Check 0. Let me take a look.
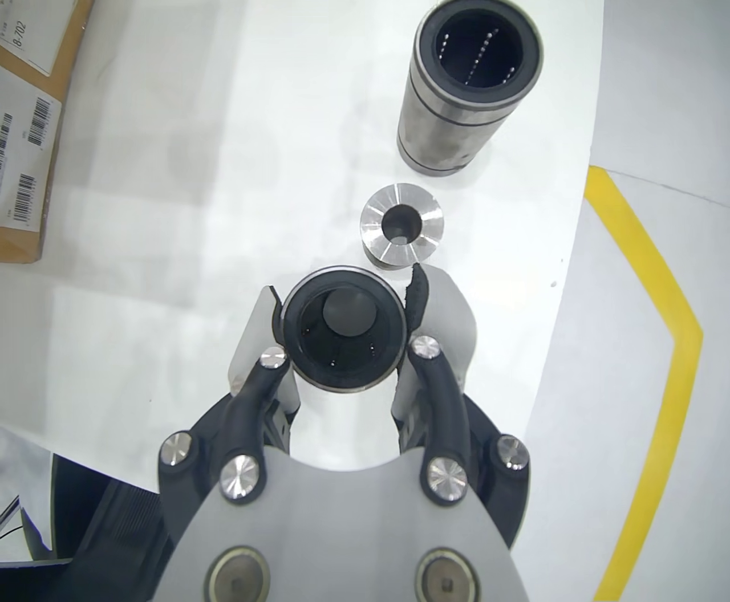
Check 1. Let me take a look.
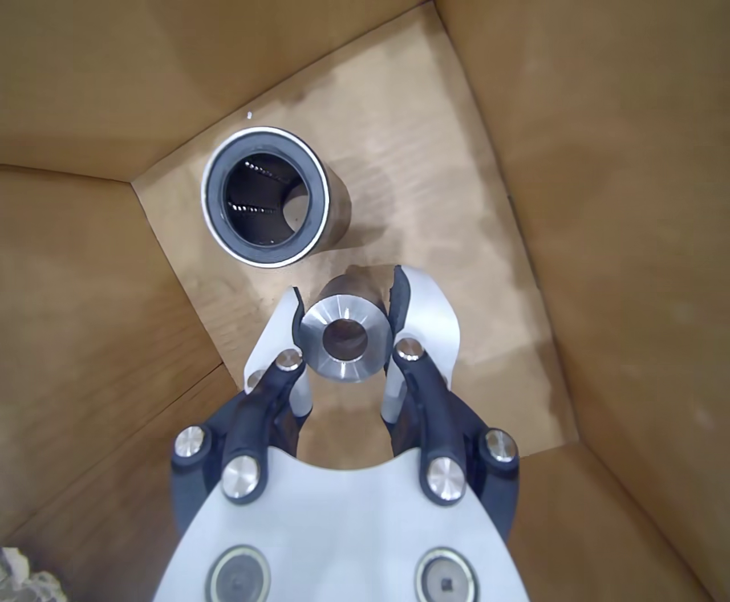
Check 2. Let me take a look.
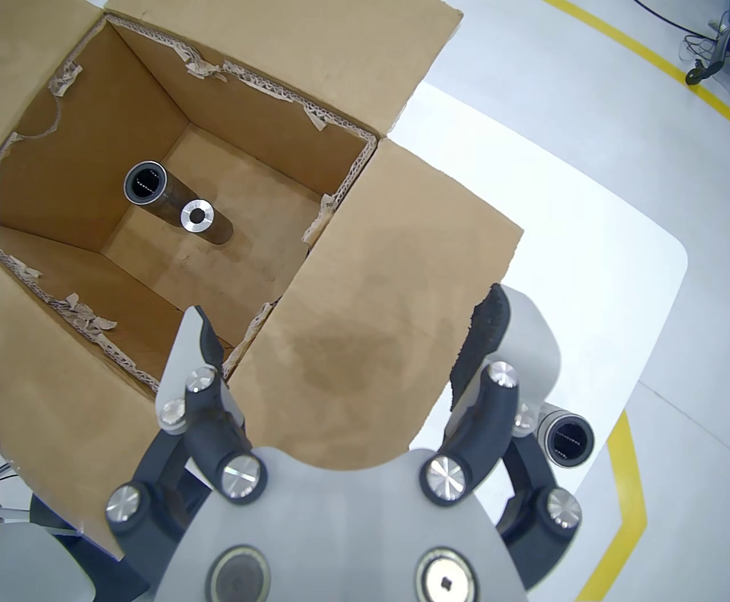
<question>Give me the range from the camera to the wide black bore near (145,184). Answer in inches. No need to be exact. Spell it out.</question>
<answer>Twelve inches</answer>
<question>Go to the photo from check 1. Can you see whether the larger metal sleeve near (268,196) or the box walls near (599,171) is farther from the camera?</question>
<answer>The larger metal sleeve</answer>
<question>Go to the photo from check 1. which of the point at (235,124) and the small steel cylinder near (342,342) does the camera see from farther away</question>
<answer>The point at (235,124)</answer>
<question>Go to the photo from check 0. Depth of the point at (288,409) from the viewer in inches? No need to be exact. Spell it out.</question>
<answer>Four inches</answer>
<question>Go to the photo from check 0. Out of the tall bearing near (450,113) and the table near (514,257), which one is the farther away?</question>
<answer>The table</answer>
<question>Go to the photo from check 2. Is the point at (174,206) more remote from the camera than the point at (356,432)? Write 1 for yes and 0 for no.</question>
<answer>1</answer>
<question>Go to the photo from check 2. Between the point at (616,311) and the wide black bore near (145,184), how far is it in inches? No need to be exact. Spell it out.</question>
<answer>Twenty-three inches</answer>
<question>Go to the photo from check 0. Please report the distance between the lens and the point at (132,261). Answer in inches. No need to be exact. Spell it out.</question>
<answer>Seven inches</answer>
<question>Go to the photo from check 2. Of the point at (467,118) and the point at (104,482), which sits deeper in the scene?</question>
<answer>The point at (467,118)</answer>
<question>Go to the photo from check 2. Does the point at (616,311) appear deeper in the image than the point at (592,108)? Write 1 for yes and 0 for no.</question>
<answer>0</answer>
